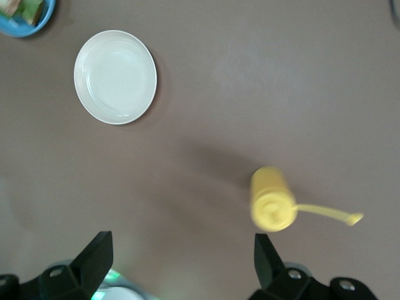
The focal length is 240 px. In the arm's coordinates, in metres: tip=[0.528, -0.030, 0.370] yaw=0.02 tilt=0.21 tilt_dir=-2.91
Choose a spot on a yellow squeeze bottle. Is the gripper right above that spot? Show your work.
Yellow squeeze bottle: pixel (272, 199)
Where the gripper would land: (229, 151)
Error right in the image ≈ 0.077 m
Error up in the image ≈ -0.043 m
Image right, in the arm's axes = (cos(yaw), sin(yaw)) = (cos(0.02), sin(0.02)) = (1.000, 0.020)
Image up, in the arm's axes = (-sin(yaw), cos(yaw)) = (-0.020, 1.000)
Move = error right × image right + error up × image up = 0.077 × (1.000, 0.020) + (-0.043) × (-0.020, 1.000) = (0.078, -0.041) m
Target = tip + move = (0.528, -0.030) + (0.078, -0.041) = (0.606, -0.071) m
Distance to move = √(0.078² + (-0.041)²) = 0.088 m
Lined up (within 0.02 m)? 0.088 ≥ 0.02, so no
